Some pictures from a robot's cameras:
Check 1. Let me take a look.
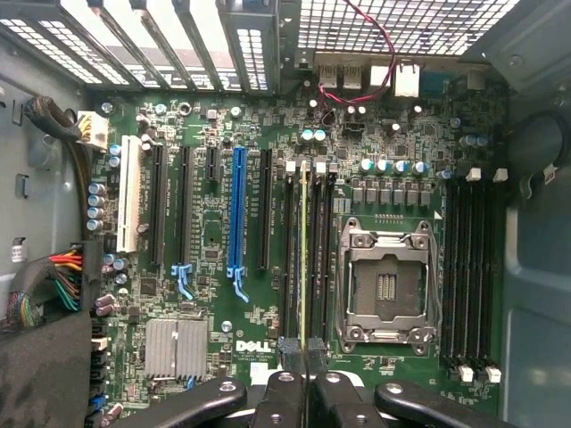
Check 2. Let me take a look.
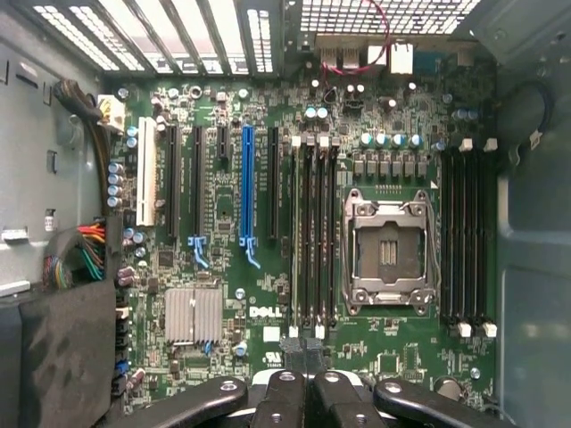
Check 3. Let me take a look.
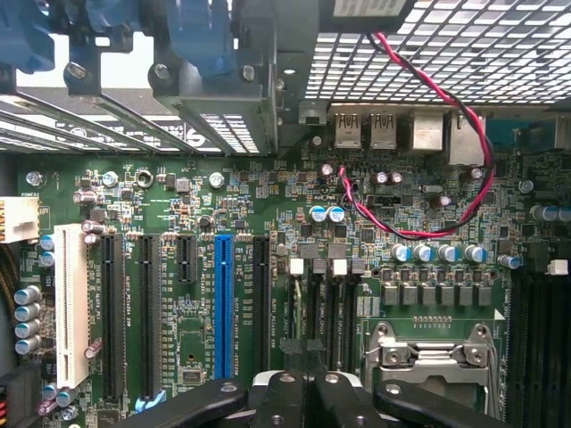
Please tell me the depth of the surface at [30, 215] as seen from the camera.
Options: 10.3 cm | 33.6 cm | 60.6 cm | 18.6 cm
18.6 cm
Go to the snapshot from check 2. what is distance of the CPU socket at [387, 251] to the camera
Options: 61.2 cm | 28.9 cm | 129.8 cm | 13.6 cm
28.9 cm
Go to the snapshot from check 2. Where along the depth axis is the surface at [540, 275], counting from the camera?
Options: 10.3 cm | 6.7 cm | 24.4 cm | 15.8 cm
24.4 cm
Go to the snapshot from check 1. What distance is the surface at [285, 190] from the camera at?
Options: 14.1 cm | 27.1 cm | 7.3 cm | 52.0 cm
27.1 cm
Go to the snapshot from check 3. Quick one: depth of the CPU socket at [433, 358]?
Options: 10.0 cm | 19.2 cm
19.2 cm
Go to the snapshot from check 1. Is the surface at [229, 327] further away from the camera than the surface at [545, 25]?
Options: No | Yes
Yes
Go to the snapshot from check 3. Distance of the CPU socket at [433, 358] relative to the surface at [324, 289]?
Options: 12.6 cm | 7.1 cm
7.1 cm
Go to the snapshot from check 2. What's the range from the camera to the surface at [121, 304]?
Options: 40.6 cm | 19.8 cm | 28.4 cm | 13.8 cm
28.4 cm
